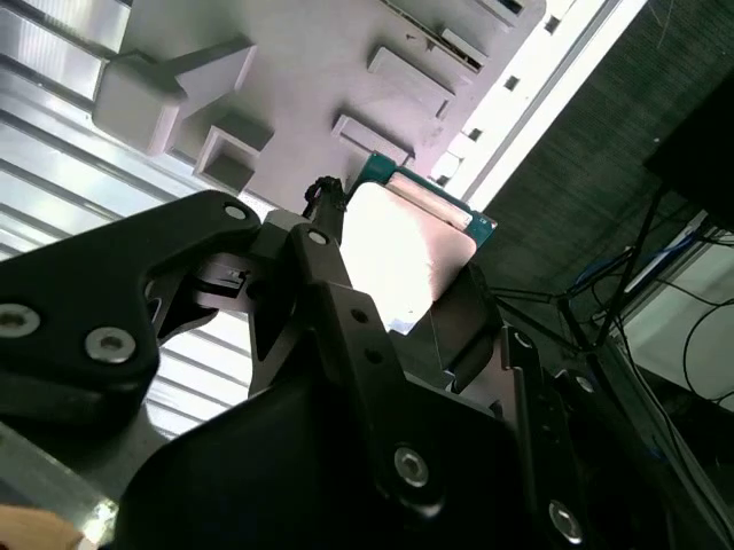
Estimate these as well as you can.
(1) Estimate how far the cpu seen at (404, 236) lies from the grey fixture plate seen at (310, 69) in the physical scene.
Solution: 7.8 inches
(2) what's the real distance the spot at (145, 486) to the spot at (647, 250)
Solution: 56.0 inches
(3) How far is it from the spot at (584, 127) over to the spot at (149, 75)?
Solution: 45.3 inches
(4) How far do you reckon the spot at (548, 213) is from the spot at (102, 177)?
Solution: 44.7 inches
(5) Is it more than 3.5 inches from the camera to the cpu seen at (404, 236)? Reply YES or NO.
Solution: YES
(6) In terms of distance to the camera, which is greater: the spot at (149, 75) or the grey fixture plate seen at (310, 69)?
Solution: the grey fixture plate seen at (310, 69)
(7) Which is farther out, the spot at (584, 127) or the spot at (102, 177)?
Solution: the spot at (584, 127)
